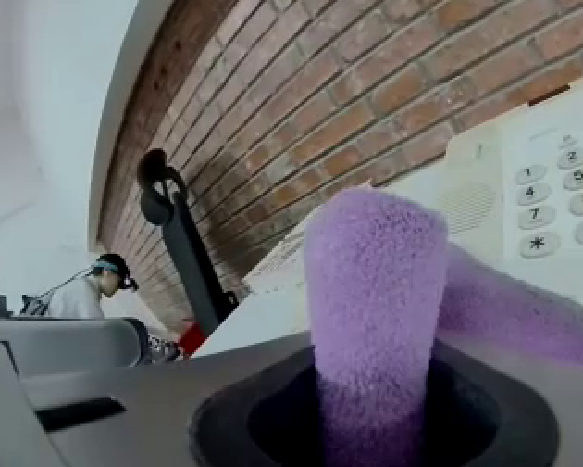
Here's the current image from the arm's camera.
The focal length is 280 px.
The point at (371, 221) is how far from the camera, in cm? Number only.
7
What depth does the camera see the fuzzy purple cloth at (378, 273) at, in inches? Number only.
3
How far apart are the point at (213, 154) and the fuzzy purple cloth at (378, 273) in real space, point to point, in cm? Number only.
86
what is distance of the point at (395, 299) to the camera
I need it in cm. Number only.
7
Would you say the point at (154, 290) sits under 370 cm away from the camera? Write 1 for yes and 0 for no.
1
